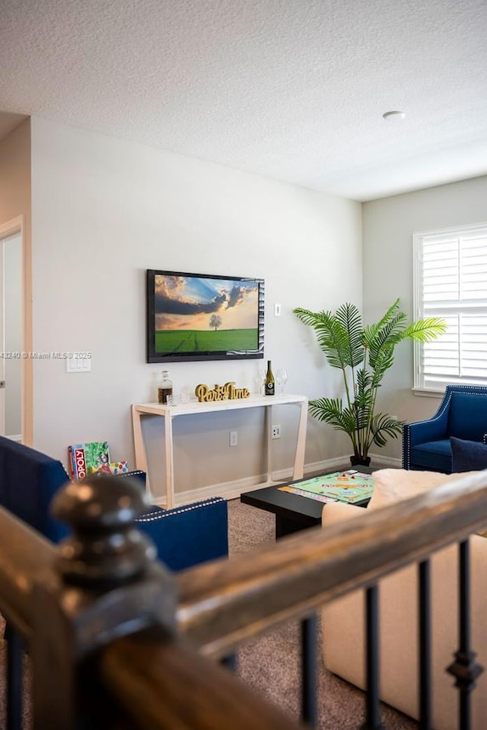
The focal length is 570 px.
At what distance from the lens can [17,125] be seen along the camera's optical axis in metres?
3.88

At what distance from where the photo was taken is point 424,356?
221 inches

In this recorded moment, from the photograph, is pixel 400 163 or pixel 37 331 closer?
pixel 37 331

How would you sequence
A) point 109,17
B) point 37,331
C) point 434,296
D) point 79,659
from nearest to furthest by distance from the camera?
point 79,659, point 109,17, point 37,331, point 434,296

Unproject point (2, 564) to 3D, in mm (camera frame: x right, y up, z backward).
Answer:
(-240, -198, -570)

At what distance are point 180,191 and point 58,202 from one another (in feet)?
3.41

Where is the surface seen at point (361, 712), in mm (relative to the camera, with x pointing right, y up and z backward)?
(402, -1188, -1946)

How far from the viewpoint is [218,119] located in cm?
373

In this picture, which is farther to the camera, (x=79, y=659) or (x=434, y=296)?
(x=434, y=296)

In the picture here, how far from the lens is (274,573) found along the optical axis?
0.55 m

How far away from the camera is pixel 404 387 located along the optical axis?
5.77 metres

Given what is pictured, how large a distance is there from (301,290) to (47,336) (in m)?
2.57

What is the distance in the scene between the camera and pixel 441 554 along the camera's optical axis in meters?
1.70

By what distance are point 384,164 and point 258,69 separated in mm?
2040

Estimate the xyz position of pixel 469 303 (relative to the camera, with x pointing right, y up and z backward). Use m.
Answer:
(2.10, 0.57, -5.21)

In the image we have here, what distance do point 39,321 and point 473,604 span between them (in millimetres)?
3092

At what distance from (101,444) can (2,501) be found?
1.57 m

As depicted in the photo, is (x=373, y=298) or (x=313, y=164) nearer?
(x=313, y=164)

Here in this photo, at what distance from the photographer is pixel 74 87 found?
3247mm

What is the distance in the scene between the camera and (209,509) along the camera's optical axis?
2463mm

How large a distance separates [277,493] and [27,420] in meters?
1.78

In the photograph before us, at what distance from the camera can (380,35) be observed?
2.66 meters

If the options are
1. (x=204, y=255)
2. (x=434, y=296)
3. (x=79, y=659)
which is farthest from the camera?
(x=434, y=296)
